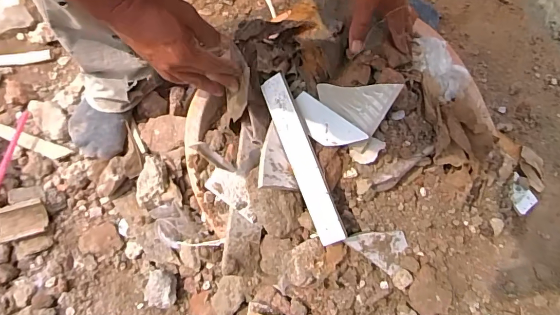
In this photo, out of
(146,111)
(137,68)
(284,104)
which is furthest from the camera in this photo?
(146,111)

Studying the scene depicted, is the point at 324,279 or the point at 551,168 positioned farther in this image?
the point at 551,168

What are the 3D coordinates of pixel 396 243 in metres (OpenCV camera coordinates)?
(0.156, 0.115, 0.530)

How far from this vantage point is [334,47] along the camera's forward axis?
53.0 cm

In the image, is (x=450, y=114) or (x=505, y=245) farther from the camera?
(x=505, y=245)

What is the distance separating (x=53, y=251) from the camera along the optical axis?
634 mm

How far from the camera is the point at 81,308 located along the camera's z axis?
1.987 ft

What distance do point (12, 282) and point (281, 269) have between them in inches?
16.12

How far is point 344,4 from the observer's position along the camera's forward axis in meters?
0.551

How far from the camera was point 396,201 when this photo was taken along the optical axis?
540mm

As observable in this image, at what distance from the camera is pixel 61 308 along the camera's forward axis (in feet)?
1.971

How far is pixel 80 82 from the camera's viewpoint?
77.3 cm

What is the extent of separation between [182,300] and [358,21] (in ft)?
1.544

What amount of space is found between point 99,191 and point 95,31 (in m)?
0.246

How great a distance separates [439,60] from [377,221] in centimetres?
25.0

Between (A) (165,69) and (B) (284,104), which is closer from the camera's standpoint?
(A) (165,69)

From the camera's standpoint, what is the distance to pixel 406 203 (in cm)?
54.4

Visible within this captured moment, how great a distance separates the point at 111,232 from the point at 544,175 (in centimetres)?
70.6

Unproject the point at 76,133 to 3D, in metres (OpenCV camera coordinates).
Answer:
(-0.336, -0.040, 0.687)

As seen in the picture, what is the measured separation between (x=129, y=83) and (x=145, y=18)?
28.1 cm

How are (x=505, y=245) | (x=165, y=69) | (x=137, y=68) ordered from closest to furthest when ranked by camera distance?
(x=165, y=69)
(x=505, y=245)
(x=137, y=68)

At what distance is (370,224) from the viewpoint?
0.514 m

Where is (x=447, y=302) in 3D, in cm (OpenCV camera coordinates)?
(23.4, 20.2, 54.9)
